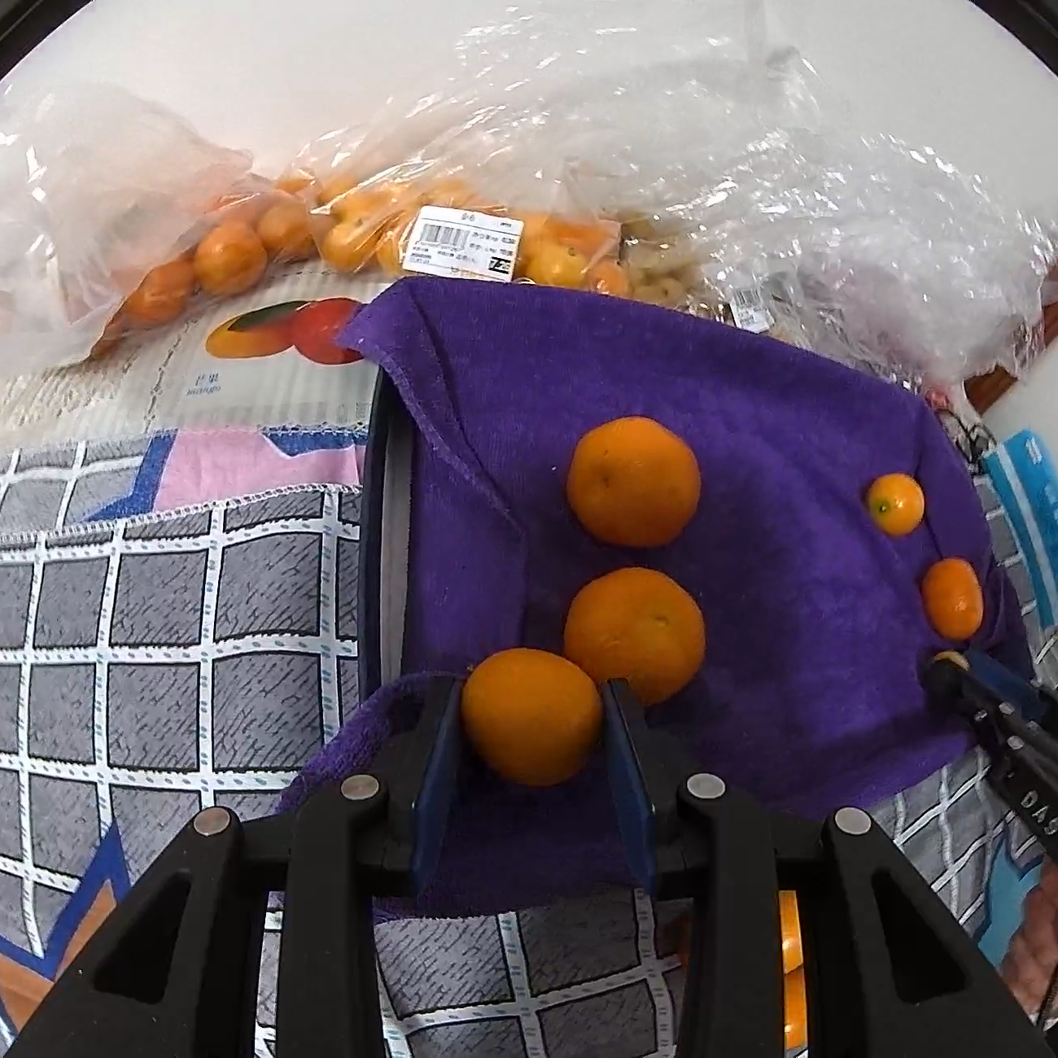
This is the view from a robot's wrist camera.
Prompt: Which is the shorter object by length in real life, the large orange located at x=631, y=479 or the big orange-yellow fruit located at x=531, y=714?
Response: the big orange-yellow fruit

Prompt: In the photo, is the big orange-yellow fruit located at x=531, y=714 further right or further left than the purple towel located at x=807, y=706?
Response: left

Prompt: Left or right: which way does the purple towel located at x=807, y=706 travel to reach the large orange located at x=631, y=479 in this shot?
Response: left

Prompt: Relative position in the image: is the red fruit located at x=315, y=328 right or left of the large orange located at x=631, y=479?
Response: left

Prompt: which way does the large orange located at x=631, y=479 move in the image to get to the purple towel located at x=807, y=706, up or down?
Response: down

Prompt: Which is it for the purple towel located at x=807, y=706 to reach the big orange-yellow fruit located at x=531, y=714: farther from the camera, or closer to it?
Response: closer

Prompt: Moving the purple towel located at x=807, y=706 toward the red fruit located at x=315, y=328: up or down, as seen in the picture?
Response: up

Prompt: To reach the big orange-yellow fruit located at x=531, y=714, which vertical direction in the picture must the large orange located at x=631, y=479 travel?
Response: down

